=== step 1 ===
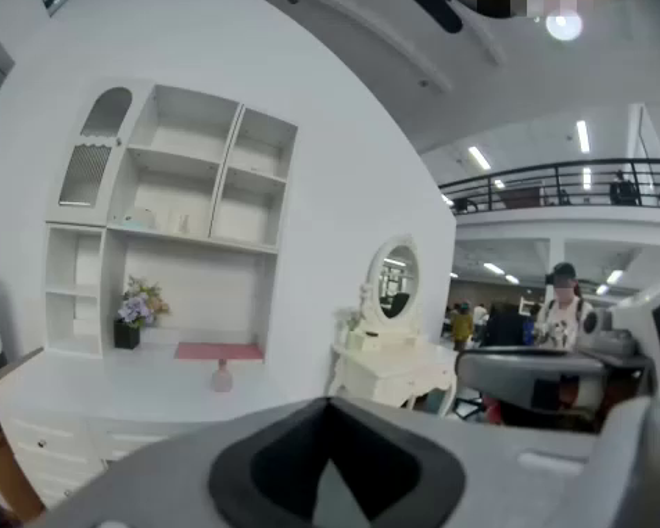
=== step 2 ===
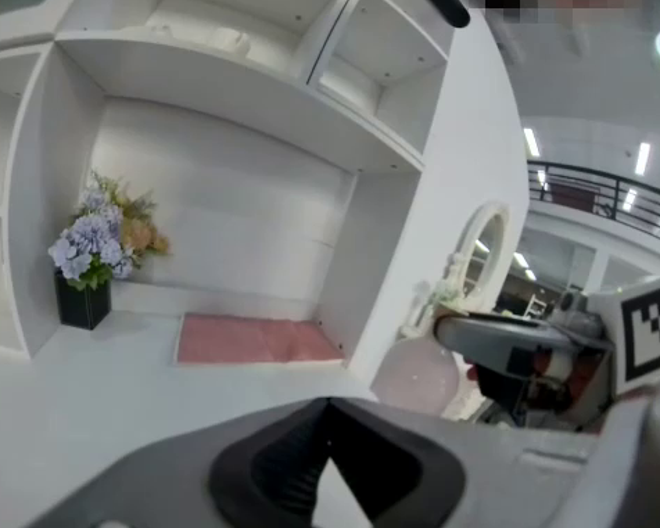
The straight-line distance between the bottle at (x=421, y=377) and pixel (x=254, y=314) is 0.52 meters.
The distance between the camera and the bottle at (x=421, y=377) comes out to 0.16 meters.
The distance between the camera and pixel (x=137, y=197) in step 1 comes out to 0.76 meters.
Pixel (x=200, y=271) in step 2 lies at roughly 0.49 meters from the camera.
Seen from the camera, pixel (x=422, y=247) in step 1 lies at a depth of 1.84 meters.
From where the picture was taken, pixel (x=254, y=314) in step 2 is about 0.57 meters away.
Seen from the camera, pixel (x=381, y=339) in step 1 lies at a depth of 1.37 meters.
